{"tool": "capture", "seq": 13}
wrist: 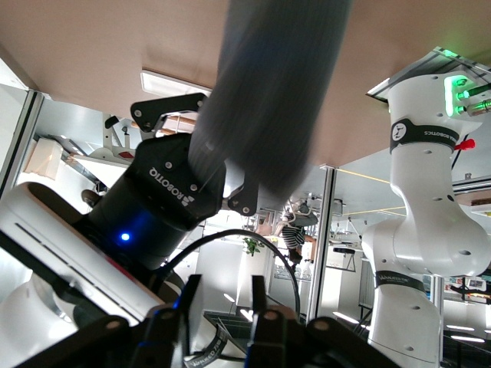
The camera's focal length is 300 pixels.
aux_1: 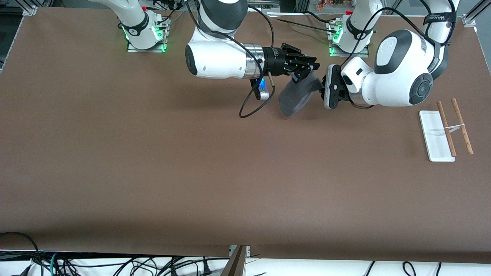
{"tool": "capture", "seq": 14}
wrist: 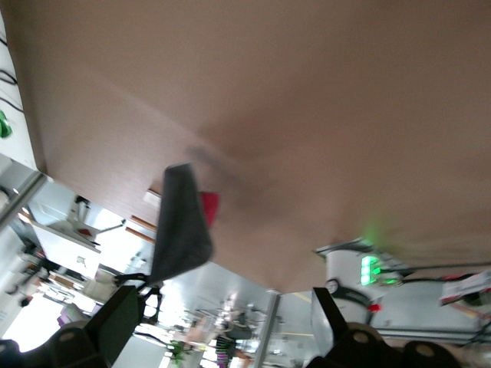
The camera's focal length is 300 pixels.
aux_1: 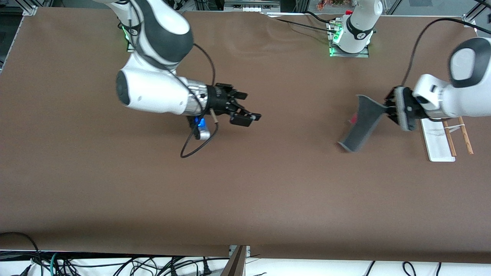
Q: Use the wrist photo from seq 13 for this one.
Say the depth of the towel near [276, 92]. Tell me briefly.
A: Estimated at 6.6 inches.
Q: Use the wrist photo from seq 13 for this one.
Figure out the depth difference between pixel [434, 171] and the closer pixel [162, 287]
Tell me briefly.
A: 12.6 inches behind.
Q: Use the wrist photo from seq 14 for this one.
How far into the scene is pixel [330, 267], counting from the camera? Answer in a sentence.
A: Its depth is about 34.8 inches.
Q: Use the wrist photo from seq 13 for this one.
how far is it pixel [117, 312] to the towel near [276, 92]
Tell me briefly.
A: roughly 7.3 inches
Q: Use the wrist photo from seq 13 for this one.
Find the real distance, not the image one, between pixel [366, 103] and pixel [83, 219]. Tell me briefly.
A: 28.0 inches or so.
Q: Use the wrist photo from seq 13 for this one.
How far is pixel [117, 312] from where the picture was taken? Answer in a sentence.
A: That's 8.3 inches.
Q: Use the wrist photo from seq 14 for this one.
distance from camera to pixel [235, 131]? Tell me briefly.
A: Looks like 23.6 inches.
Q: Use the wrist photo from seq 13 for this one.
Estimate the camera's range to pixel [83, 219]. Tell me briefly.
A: Looks like 9.1 inches.
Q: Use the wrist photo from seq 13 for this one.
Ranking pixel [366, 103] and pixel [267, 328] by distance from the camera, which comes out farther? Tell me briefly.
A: Looks like pixel [366, 103].
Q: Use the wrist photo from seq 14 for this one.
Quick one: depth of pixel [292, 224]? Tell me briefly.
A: Somewhere near 33.1 inches.
